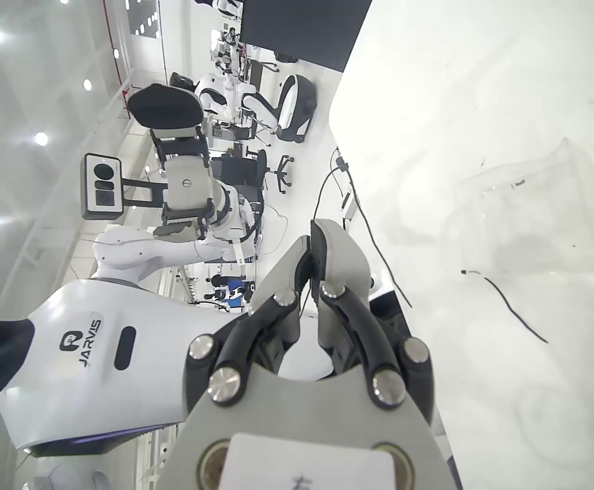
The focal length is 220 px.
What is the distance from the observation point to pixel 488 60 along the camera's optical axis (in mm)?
221

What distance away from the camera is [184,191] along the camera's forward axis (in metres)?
0.220

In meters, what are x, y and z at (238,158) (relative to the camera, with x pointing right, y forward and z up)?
(-0.905, 2.985, 1.046)

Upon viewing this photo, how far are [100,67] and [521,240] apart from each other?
7248 millimetres

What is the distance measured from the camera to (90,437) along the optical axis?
0.285 metres

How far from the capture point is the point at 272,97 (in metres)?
3.804

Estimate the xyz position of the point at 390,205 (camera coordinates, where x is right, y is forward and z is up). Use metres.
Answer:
(0.134, 0.351, 0.048)

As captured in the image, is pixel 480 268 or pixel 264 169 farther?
pixel 264 169

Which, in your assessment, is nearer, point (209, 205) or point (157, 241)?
point (209, 205)

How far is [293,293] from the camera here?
0.275 feet

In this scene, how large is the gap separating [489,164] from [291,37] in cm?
148.9

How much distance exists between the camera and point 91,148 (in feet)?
14.316

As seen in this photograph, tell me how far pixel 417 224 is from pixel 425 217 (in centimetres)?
1.4

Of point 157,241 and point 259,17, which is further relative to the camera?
point 259,17

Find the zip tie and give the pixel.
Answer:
(325, 184)

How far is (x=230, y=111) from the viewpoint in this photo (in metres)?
2.159

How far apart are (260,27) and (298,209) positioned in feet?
5.851

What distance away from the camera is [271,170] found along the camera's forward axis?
3.604 m
